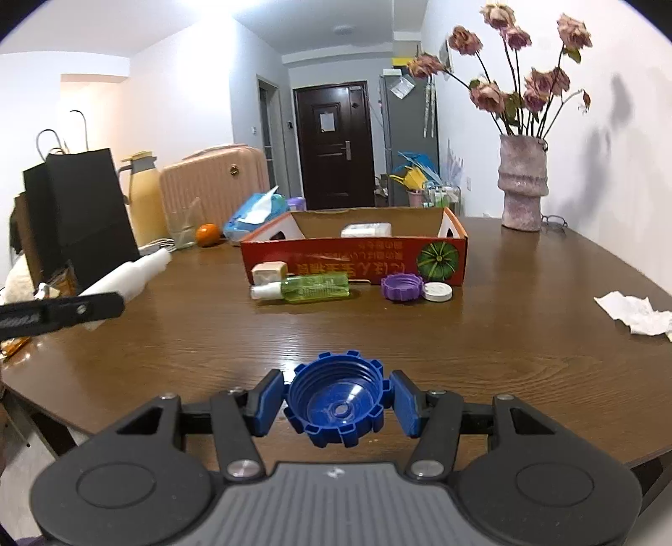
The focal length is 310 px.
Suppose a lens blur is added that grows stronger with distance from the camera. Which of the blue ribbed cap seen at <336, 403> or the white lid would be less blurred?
the blue ribbed cap

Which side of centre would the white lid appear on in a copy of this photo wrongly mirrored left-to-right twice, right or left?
right

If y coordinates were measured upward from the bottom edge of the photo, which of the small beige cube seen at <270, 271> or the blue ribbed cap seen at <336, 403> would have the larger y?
the small beige cube

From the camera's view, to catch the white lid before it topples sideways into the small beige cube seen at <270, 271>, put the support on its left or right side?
left

